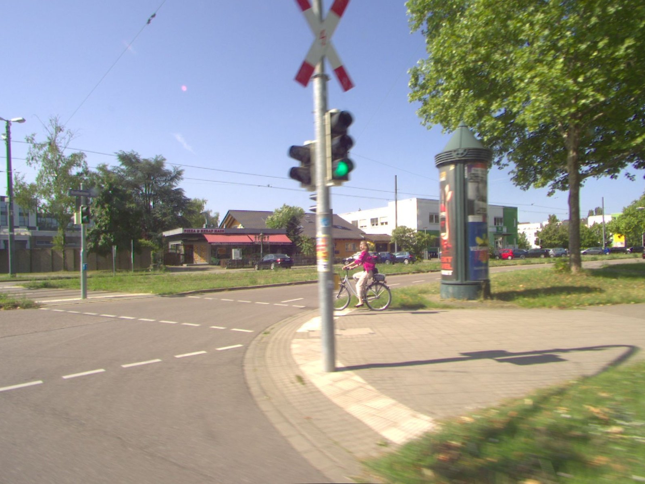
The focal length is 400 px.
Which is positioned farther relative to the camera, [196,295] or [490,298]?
[196,295]

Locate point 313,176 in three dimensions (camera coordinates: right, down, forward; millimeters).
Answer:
(-107, -808, 5135)

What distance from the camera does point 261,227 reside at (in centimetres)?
5342

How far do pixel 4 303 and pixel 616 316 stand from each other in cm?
1605

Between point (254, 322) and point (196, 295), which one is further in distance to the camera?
point (196, 295)

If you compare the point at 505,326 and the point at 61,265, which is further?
the point at 61,265

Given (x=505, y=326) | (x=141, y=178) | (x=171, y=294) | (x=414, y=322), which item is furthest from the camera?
(x=141, y=178)

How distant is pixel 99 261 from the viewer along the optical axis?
41.6 metres

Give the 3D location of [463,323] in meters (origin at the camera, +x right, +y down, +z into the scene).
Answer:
(3.07, 1.71, 8.44)

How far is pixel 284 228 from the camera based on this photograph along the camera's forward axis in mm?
54795

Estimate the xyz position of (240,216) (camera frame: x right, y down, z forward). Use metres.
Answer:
(-11.28, -3.33, 55.71)

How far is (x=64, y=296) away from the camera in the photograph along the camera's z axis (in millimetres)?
14518

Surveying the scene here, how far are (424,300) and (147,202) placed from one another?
67014 millimetres

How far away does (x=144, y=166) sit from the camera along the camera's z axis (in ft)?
211

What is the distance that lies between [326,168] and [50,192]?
4070 centimetres

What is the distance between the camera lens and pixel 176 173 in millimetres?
69510

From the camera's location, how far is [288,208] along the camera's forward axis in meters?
49.8

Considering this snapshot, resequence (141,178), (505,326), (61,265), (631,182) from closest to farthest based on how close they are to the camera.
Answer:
(505,326)
(631,182)
(61,265)
(141,178)

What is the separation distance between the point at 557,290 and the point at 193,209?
239ft

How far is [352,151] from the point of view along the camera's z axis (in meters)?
4.82

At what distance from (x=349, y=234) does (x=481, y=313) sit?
160 ft

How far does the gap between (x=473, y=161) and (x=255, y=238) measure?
111 feet

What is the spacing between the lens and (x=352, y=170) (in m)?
4.82
